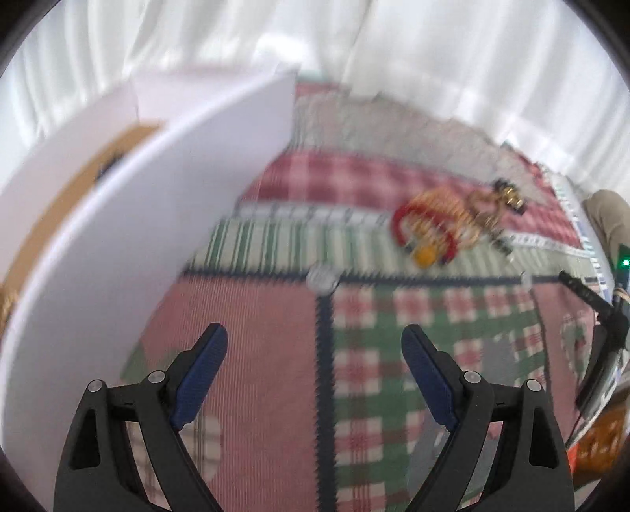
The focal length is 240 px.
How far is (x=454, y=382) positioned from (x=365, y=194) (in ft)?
0.662

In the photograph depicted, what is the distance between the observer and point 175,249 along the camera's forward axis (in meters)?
0.152

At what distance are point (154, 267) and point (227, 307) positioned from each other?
0.059 metres

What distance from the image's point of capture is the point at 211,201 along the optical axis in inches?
6.84

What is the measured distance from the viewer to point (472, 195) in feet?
0.877

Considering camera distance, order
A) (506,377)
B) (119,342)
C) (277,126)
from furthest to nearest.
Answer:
(277,126) > (506,377) > (119,342)

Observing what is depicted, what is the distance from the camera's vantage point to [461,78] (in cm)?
30.7

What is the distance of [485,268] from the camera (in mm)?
205

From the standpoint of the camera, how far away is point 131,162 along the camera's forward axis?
0.092 meters

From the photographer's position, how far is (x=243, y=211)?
206mm

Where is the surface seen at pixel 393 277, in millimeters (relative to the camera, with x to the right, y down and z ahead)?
(65, 13, 189)

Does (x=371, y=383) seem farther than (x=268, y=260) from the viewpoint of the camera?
No

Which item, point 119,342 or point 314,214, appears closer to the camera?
point 119,342

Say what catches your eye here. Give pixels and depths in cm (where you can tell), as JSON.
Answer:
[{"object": "white box", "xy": [130, 221], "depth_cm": 10.2}, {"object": "black stand", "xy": [606, 348]}]

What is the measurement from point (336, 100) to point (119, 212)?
402mm

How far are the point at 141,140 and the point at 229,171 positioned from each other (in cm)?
23.2

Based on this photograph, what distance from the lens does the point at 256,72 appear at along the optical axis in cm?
19.3

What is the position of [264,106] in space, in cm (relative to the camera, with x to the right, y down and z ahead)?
(-4.2, -13.3, 17.6)
